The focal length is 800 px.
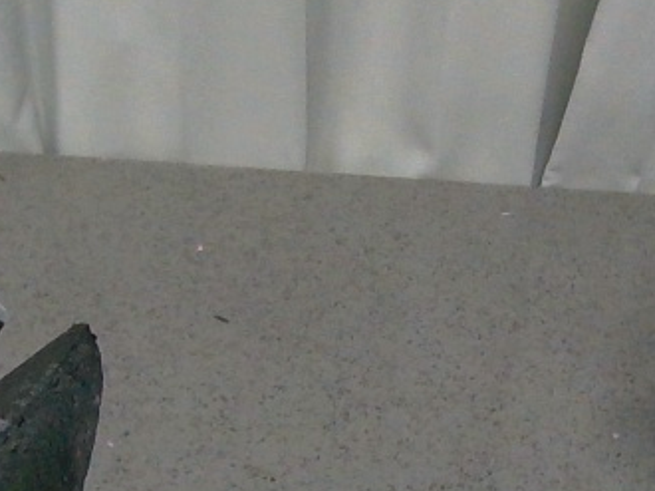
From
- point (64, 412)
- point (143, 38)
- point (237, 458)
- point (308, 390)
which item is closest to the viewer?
point (64, 412)

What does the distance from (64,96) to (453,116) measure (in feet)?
1.025

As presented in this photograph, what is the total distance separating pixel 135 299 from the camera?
52.8 centimetres

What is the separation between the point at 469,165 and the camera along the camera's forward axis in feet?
2.129

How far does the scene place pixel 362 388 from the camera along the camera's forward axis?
470mm

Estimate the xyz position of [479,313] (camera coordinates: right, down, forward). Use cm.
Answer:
(10.1, 4.5, 52.9)

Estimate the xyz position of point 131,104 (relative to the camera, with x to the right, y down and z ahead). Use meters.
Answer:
(-0.157, -0.114, 0.639)

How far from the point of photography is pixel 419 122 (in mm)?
633

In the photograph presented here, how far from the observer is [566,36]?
1.921ft

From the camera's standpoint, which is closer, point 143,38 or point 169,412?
point 169,412

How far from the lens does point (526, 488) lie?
0.420 metres

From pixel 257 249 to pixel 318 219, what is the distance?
2.33 inches

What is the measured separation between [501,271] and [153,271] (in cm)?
24.4

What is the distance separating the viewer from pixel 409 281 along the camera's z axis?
1.812 ft

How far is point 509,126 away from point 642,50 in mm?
113

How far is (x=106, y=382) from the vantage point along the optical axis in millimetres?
470

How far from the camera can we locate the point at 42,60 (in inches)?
24.95

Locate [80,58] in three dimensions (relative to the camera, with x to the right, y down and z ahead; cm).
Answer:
(-19.3, -14.6, 61.8)

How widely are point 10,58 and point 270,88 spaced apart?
21.6 cm

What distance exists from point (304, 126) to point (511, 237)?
0.186 metres

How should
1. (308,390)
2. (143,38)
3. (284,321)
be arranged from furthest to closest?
1. (143,38)
2. (284,321)
3. (308,390)

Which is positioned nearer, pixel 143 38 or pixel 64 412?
pixel 64 412

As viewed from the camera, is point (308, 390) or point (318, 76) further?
point (318, 76)
